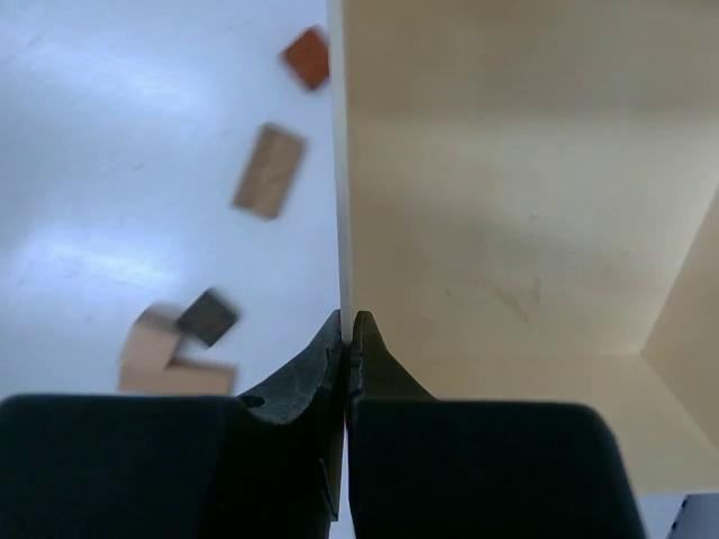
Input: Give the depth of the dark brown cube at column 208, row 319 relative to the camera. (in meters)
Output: The dark brown cube at column 208, row 319 sits about 0.321 m away.
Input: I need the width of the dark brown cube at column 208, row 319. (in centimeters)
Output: Roughly 3.3 cm.
